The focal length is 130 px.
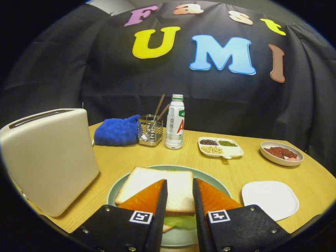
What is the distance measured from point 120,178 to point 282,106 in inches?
32.74

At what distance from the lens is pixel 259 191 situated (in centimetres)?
17.0

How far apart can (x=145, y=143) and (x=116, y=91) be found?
49.4cm

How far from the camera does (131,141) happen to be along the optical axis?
415 mm

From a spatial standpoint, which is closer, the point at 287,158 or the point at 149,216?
the point at 149,216

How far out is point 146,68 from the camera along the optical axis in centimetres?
63.3

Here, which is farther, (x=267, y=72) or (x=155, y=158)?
(x=267, y=72)

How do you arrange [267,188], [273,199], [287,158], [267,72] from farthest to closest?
[267,72] > [287,158] > [267,188] > [273,199]

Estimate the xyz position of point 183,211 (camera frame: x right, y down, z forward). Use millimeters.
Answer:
(14, 107, 105)

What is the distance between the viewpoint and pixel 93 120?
81.7 centimetres

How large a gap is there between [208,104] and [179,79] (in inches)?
7.94

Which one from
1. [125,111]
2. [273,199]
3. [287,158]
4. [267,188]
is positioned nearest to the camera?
[273,199]

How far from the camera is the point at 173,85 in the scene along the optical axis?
0.609 metres

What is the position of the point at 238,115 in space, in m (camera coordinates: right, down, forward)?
(0.352, -0.066, 0.560)

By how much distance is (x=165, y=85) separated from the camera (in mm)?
622

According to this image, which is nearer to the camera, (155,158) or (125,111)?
(155,158)

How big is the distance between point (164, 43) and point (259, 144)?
0.797 meters

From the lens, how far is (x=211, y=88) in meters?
0.560

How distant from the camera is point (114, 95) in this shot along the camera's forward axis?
2.363ft

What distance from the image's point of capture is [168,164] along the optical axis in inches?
12.52

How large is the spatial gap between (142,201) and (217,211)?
0.063 meters

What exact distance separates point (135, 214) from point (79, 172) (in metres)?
0.179

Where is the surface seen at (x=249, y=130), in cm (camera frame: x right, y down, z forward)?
(43.1, 1.9, 56.7)
